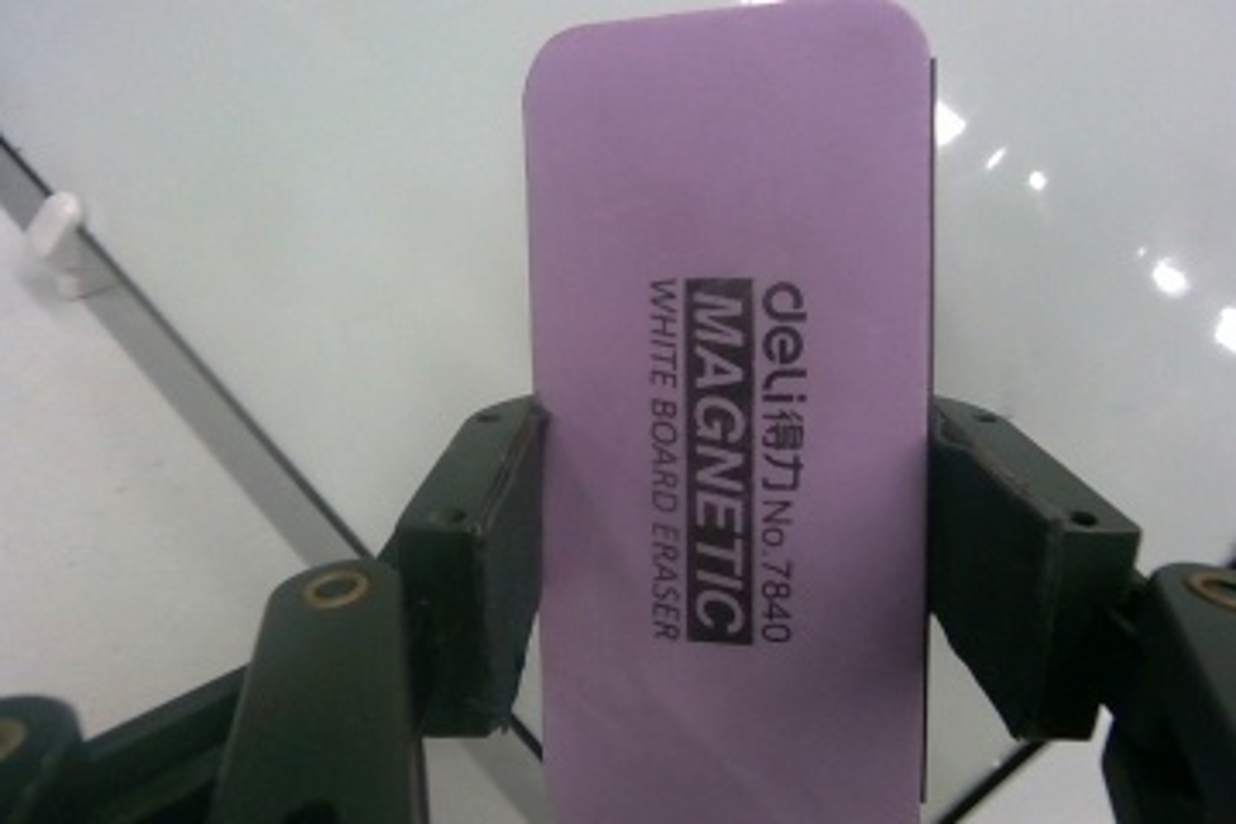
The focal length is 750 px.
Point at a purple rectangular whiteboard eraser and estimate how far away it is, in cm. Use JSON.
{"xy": [729, 125], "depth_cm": 8.2}
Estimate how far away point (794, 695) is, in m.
0.086
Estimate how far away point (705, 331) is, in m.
0.084
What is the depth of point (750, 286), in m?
0.083
